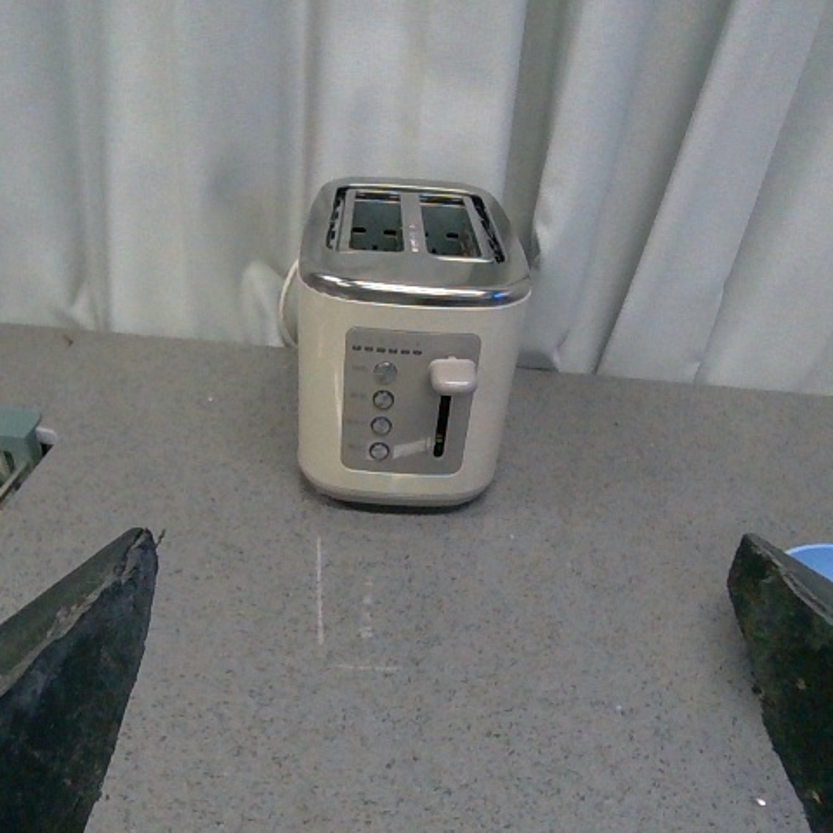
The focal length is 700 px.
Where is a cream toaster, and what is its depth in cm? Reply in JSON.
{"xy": [413, 287], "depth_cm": 41.7}
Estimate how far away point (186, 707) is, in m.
0.374
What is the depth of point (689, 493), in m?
0.565
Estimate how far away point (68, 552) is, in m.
0.469
